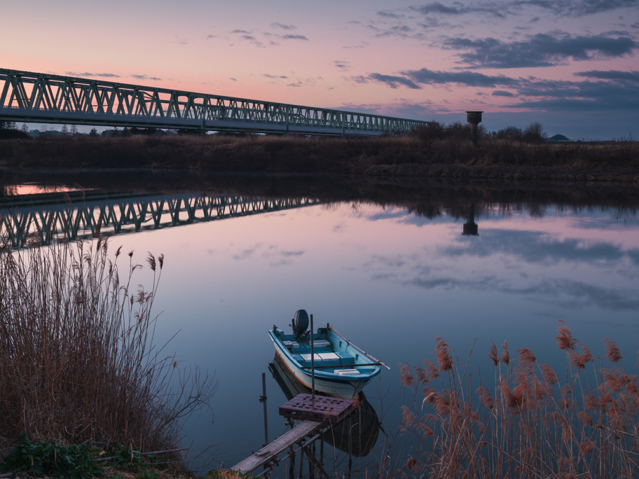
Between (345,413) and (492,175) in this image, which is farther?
(492,175)

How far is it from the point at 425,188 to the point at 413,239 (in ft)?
68.1

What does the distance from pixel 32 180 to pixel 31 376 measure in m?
45.8

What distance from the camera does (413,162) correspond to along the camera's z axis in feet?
181

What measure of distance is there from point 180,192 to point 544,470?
36.0 metres

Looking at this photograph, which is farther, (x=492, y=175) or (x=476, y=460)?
(x=492, y=175)

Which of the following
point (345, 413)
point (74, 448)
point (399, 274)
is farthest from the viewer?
point (399, 274)

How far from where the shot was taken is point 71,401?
6113mm

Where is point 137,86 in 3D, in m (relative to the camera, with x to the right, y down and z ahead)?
(-20.93, -17.62, 64.32)

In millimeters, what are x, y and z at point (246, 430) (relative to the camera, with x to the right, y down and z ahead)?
(-1055, 2749, 8061)

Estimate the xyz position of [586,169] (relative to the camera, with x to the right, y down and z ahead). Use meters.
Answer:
(22.06, -5.77, 46.57)

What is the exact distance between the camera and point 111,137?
77.8 meters

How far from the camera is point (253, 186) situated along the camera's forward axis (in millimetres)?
45080

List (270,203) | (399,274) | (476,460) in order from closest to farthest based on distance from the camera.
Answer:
1. (476,460)
2. (399,274)
3. (270,203)

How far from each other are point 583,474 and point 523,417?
73 centimetres

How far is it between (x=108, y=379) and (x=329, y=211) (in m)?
25.8

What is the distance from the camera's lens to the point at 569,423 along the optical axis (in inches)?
232

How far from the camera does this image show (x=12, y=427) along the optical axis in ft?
18.5

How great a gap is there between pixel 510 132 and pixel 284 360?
171 feet

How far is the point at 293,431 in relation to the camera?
7.18m

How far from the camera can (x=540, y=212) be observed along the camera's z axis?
30.7 meters

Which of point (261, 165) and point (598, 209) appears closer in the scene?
point (598, 209)

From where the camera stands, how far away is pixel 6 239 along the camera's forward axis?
7.96 meters
